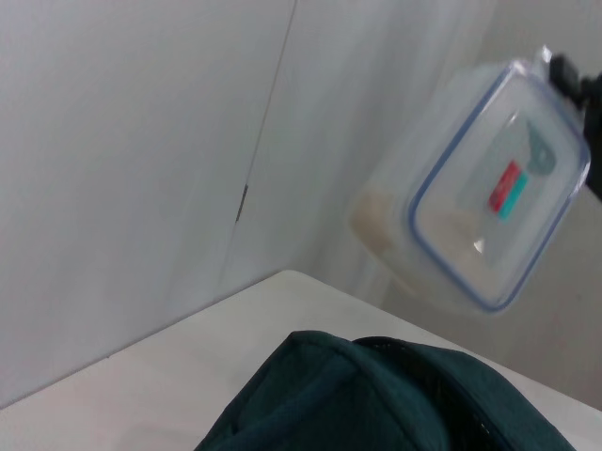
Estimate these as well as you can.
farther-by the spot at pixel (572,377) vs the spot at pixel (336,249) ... 24.3 inches.
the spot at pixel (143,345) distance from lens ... 21.8 inches.
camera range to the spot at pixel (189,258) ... 22.5 inches.
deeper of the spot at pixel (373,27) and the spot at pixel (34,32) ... The spot at pixel (373,27).
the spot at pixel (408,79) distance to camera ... 40.7 inches.
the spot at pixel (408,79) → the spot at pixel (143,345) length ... 27.8 inches.
